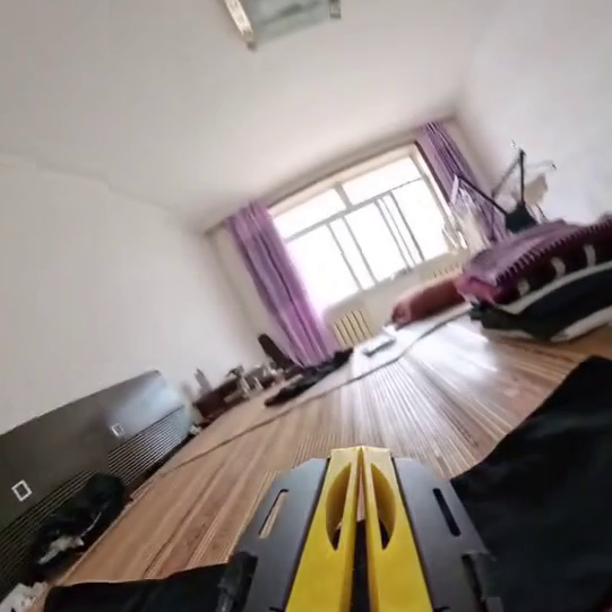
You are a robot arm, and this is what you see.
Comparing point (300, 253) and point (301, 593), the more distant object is point (300, 253).
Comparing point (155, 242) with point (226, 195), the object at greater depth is point (226, 195).
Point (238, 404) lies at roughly 3.13 m from the camera.
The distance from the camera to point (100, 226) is 3.41 m.
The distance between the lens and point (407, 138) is 5.25 m.
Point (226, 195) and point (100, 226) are 2.29 m apart.
